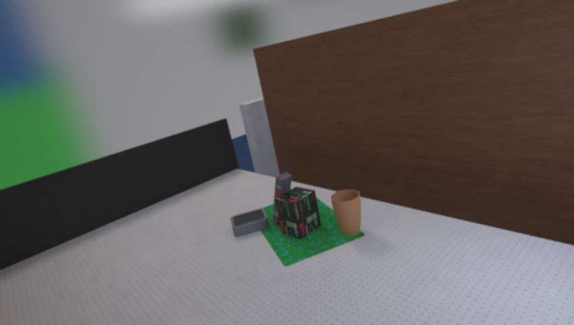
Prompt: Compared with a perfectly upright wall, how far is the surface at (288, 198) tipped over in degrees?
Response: 88

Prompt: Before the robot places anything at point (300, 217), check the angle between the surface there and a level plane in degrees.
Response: 90

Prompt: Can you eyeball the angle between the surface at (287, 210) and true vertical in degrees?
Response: 0

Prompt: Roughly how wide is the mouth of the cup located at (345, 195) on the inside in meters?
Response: 0.072

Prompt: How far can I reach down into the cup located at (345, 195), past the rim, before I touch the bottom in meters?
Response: 0.102

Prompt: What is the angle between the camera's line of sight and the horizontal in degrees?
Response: 18

